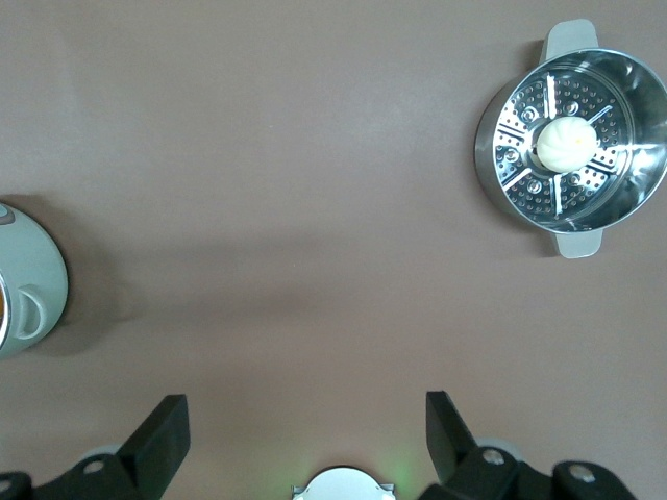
point x=361, y=449 or point x=461, y=145 nearer to camera Point x=461, y=145
point x=192, y=459 or point x=593, y=240 nearer to camera Point x=593, y=240
